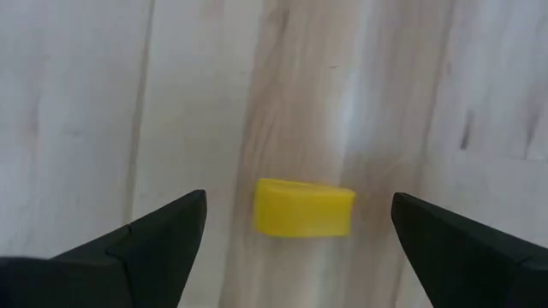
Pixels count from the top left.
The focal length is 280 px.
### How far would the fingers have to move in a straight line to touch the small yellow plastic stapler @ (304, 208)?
0.7 centimeters

